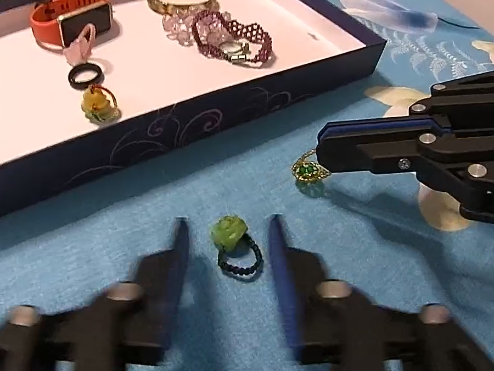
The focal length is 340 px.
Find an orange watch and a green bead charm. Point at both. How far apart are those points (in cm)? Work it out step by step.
Orange watch: pixel (58, 23), depth ≈ 20.0 cm
Green bead charm: pixel (229, 231), depth ≈ 13.6 cm
Gap in the image plane ≈ 16.5 cm
Depth gap = 20.0 − 13.6 = 6.4 cm
Straight-line distance = √(gap in the image plane² + depth gap²) = √(16.5² + 6.4²) = 17.7 cm
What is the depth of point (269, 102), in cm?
18.9
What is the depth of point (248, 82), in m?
0.166
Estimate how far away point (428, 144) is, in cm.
11.2
